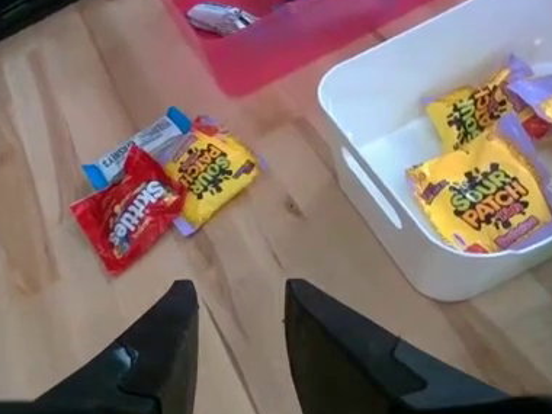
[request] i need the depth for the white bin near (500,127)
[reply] 12.0 inches
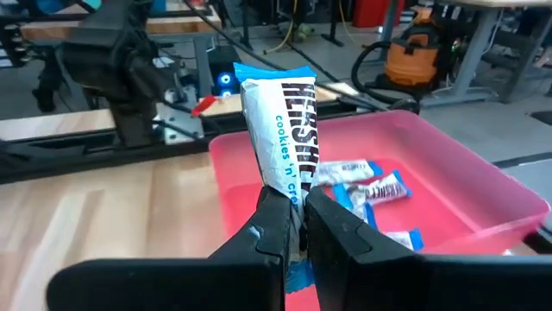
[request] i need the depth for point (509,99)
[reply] 102.7 inches
